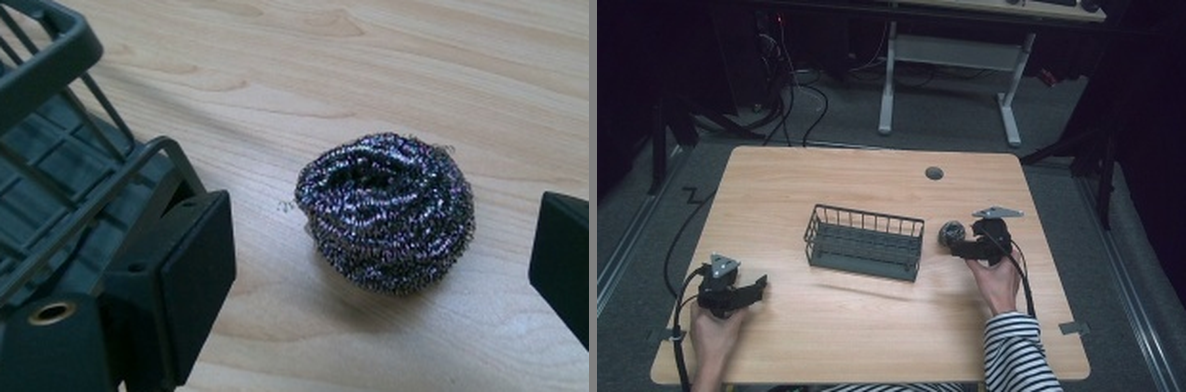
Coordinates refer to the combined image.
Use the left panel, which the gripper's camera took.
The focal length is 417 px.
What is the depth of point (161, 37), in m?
0.254
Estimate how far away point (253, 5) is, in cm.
26.6
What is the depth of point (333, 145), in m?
0.208
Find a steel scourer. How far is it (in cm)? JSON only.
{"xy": [385, 207], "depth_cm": 13.1}
